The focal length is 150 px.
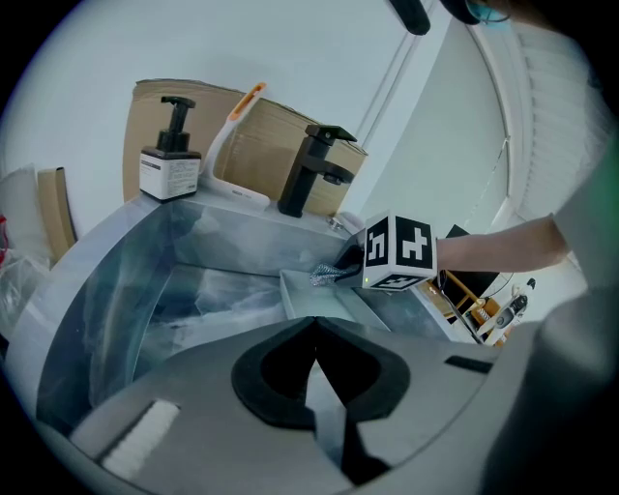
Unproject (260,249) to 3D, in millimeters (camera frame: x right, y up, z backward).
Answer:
(-94, -7, -263)

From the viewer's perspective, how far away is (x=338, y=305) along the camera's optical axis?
30.2 cm

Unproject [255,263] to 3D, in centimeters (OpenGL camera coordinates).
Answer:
(-11.0, -3.5, -27.7)

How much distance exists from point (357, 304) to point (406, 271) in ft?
0.662

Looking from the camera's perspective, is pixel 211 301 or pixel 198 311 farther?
pixel 211 301

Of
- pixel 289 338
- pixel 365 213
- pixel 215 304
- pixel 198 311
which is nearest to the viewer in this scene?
pixel 289 338

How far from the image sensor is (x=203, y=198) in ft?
0.643

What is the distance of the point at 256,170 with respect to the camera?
0.301 m

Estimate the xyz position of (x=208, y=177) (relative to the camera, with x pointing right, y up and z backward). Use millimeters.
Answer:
(-178, 119, -210)

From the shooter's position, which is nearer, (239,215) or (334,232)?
(239,215)

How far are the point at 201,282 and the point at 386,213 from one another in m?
0.306

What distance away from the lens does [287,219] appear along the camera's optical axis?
0.864 feet

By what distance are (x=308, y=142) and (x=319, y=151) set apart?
2.5cm

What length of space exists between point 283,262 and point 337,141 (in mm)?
311

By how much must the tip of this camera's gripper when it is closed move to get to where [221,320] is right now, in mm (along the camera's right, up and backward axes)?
(-142, -59, -76)

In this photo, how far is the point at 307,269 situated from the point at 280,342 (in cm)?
25.8

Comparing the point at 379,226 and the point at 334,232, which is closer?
the point at 379,226

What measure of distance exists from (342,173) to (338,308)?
257mm

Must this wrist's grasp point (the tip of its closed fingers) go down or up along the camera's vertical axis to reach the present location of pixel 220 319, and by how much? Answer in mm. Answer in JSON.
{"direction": "down", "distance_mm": 58}

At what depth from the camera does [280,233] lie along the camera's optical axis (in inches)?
10.03

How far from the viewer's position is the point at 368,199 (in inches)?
17.61

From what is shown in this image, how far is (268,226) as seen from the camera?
0.241m

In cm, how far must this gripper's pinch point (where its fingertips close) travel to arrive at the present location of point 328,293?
22.6

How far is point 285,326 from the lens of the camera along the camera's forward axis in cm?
8.8

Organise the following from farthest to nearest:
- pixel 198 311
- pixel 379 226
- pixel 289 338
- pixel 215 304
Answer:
1. pixel 215 304
2. pixel 198 311
3. pixel 379 226
4. pixel 289 338

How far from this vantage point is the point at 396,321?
24.4 cm

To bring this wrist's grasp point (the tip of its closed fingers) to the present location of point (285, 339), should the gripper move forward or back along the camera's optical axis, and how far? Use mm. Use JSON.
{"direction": "back", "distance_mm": 40}
